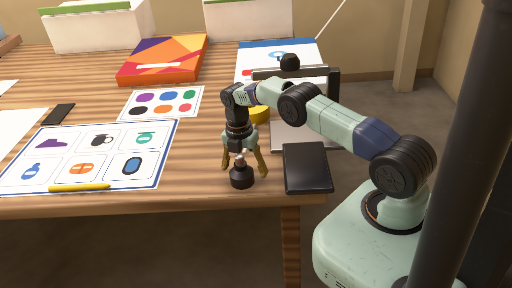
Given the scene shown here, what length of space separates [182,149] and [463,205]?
35.88 inches

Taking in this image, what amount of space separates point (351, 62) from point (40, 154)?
7.695 ft

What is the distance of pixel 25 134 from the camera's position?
1.315 metres

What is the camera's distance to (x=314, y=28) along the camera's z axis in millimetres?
2747

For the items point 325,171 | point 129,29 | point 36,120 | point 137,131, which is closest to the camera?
point 325,171

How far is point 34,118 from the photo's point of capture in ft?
4.601

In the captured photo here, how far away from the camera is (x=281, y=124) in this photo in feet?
3.973

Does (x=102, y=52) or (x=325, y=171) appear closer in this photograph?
(x=325, y=171)

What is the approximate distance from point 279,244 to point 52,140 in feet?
3.498

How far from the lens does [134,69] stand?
157.5 cm

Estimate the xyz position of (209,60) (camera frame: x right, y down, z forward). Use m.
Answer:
(-0.219, -0.394, 1.728)

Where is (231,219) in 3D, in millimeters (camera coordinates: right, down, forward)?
(-127, 391, 1899)

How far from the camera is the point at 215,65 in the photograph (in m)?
1.676

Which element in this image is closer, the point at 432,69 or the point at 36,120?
the point at 36,120

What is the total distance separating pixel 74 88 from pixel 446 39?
99.21 inches

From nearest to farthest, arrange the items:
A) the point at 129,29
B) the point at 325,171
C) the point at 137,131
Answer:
the point at 325,171
the point at 137,131
the point at 129,29

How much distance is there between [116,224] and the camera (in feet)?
6.350

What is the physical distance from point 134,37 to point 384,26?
1.825 metres

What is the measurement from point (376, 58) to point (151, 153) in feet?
7.410

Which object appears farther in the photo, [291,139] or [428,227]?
[291,139]

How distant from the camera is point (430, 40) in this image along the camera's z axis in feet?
9.163

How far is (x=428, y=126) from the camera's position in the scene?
2423 millimetres

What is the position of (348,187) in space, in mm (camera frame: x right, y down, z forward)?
(510, 240, 2021)
